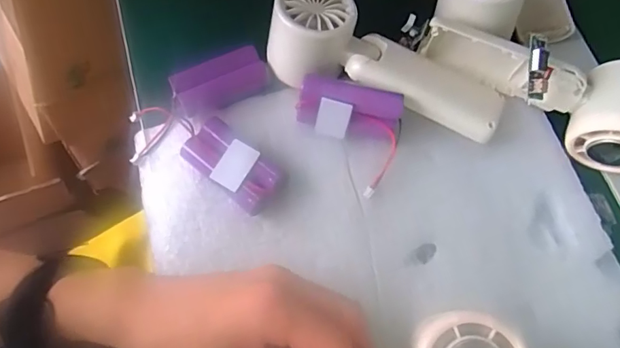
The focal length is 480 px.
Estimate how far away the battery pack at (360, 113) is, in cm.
31.5
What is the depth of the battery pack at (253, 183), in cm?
31.2
